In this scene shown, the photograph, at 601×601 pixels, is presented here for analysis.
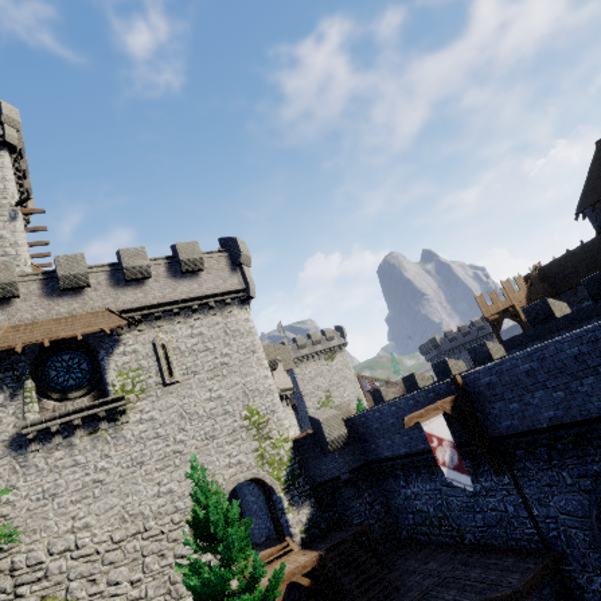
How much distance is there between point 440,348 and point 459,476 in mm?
56696

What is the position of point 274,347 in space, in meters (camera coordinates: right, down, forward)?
(-1.81, 3.55, 33.14)

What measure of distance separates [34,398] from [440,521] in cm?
1974

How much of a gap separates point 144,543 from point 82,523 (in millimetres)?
2745

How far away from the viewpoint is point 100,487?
66.9 ft

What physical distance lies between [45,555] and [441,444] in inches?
642

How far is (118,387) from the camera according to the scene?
22.2 meters

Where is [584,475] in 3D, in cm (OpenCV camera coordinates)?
(962, 590, 1405)

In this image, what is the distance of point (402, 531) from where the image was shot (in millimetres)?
23531

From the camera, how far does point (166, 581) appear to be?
19.5 m

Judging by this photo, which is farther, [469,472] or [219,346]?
[219,346]

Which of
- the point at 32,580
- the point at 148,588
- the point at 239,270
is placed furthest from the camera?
the point at 239,270

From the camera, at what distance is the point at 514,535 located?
55.9 feet

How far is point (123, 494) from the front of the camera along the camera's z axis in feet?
67.6

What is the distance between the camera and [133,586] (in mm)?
19017

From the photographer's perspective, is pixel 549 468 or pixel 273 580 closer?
pixel 273 580

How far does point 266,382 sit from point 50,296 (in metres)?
11.9

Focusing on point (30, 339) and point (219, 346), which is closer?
point (30, 339)

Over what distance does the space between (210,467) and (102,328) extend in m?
8.70

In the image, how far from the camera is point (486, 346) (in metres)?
20.9

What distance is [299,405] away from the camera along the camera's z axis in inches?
2438

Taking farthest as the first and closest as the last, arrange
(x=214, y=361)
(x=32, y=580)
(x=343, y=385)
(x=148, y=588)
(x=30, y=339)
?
(x=343, y=385) > (x=214, y=361) > (x=30, y=339) > (x=148, y=588) > (x=32, y=580)

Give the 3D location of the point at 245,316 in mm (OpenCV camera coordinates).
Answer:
(-3228, 950, 26464)
